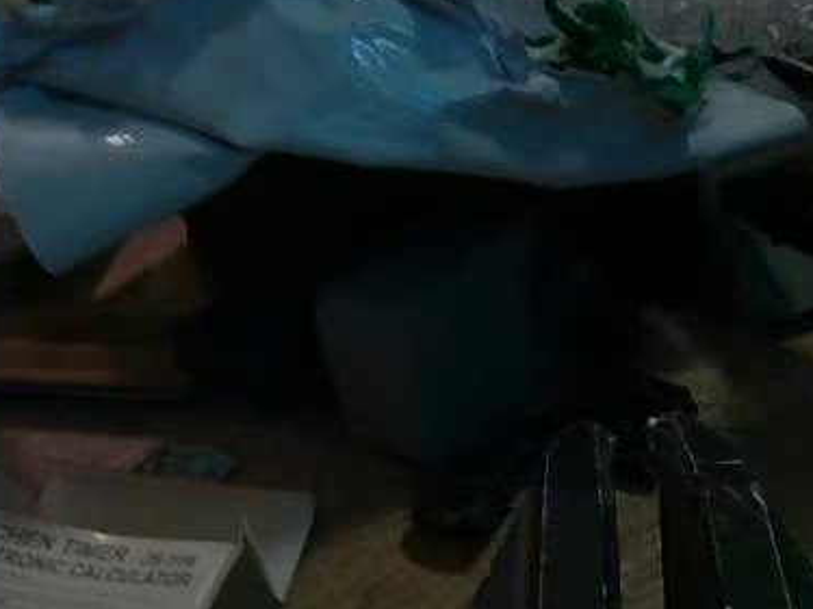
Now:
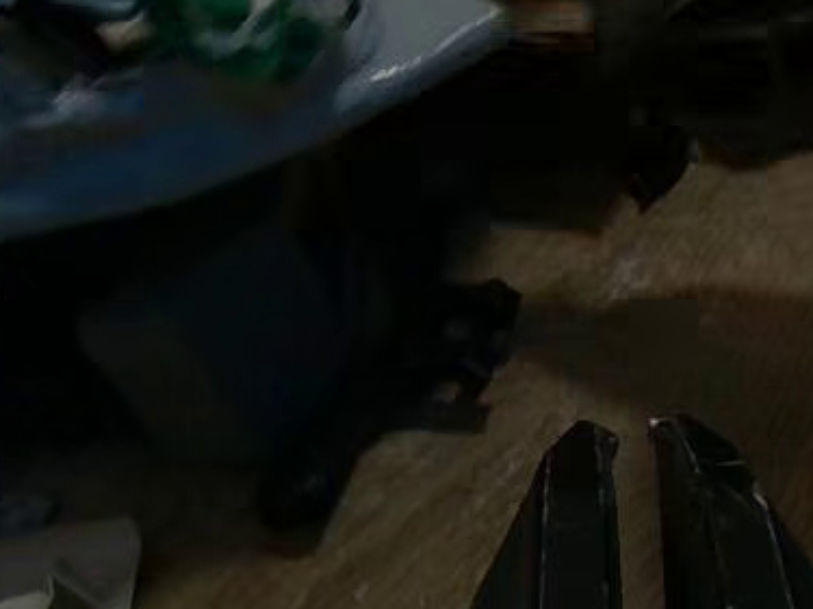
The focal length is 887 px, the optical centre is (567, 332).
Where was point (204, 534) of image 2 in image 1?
[368, 527]
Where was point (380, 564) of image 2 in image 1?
hidden
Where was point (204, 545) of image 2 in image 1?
[367, 538]
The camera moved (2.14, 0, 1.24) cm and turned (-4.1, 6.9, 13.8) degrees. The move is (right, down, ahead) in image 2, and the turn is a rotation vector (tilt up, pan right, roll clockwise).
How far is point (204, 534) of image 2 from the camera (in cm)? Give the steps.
Match in image 1: (368, 527)
Lens distortion: small
With the camera's turn undone = (368, 527) rotated by (4.1, -6.9, -13.8) degrees = (303, 522)
Parallax in x = 303 - 204 = 99 px
Pixels from centre = 303 - 567 = -264 px
Depth = (focal length · move right - pixels from centre · move ahead) / parallax = (887 · 2.14 - (-264) · 1.24) / 99 = (1898.18 - (-327.36)) / 99 = 2225.54 / 99 = 22.5 cm
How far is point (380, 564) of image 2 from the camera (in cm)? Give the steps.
Match in image 1: hidden, so can't triangulate
Depth by eye ≈ 20.0 cm
